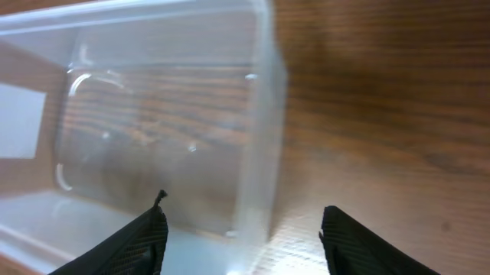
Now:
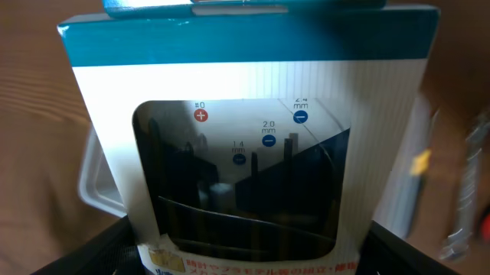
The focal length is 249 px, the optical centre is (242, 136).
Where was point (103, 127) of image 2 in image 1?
moved
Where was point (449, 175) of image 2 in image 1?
out of view
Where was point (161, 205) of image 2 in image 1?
moved
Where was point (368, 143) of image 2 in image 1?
out of view
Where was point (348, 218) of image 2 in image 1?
moved
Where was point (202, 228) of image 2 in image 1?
out of view
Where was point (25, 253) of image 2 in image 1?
out of view
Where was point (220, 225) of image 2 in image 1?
out of view
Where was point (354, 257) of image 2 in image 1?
moved
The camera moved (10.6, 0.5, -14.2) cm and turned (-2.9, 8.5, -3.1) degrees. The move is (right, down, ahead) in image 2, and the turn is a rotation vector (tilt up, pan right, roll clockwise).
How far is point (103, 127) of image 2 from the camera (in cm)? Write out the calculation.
Match in image 1: it moved, so can't triangulate
Depth by eye ≈ 6.4 cm
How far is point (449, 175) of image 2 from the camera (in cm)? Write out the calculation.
Match in image 1: out of view, so can't triangulate
Depth by eye ≈ 27.4 cm
